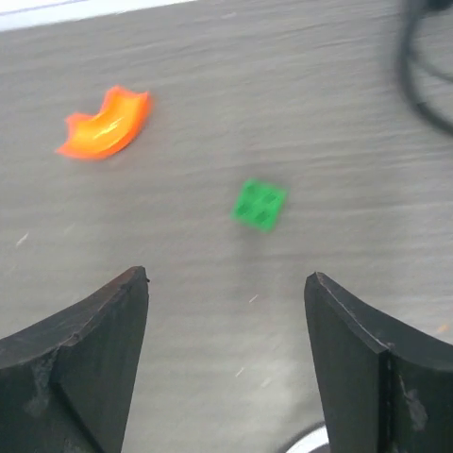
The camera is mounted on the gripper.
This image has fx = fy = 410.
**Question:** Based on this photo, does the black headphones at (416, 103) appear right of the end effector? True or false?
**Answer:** true

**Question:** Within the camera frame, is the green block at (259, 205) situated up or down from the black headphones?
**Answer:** down

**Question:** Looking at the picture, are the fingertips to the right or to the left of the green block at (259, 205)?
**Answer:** left

